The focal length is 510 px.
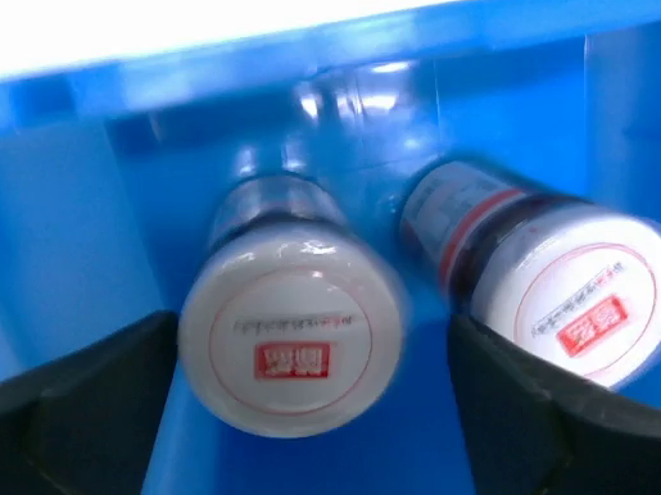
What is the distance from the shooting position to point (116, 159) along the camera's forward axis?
207 millimetres

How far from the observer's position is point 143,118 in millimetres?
204

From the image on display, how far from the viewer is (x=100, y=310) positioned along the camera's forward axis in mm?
228

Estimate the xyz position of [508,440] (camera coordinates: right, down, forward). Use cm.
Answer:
(3.4, 3.7, 9.5)

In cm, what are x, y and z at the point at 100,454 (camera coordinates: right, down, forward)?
(-4.7, 4.3, 10.1)

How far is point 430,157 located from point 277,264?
0.12 m

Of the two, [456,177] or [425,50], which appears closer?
[425,50]

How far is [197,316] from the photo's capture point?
0.427 ft

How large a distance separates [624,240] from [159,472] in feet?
0.55

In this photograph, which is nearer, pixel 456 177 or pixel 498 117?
pixel 456 177

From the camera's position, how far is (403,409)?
213 mm

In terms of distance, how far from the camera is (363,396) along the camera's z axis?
5.65 inches

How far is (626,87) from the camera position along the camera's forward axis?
0.22 metres

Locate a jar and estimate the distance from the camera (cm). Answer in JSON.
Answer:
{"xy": [293, 353], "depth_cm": 13.7}

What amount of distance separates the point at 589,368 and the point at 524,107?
12.1 centimetres

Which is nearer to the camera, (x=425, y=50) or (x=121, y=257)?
(x=425, y=50)

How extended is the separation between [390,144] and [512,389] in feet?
0.48

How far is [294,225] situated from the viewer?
5.35 inches
